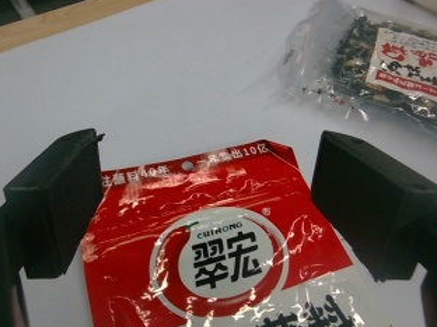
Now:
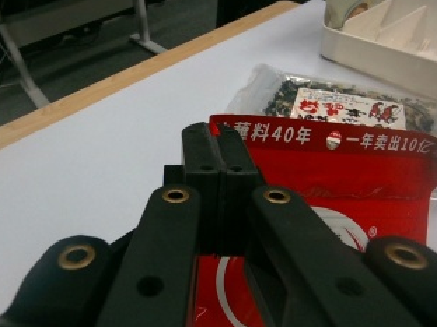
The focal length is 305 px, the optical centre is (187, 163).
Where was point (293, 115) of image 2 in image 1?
[374, 60]
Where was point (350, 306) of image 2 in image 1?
on the gripper
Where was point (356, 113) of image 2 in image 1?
out of view
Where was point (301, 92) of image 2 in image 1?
[382, 34]
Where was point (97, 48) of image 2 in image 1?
out of view
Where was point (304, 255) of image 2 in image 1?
on the gripper
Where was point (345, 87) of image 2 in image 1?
[435, 34]
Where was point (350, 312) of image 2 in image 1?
on the gripper
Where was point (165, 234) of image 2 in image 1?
on the gripper
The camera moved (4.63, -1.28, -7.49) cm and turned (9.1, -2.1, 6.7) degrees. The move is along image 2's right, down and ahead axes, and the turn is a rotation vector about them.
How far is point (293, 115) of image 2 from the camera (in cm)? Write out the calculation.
In image 1: (374, 60)
Lens distortion: small
Corrected for the turn = (374, 60) rotated by (-9.1, 2.1, -6.7) degrees = (370, 89)
Disparity in x = 370 − 293 = 77 px
Pixels from centre = 370 − 187 = 183 px
Depth = (focal length × move right − pixels from centre × move ahead) ÷ disparity = (305 × 4.63 − 183 × (-7.49)) ÷ 77 = (1412.15 − (-1370.67)) ÷ 77 = 2782.82 ÷ 77 = 36.1 cm
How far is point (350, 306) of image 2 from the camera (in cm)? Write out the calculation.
In image 1: it moves with the camera, so can't triangulate
Depth by eye ≈ 4.7 cm
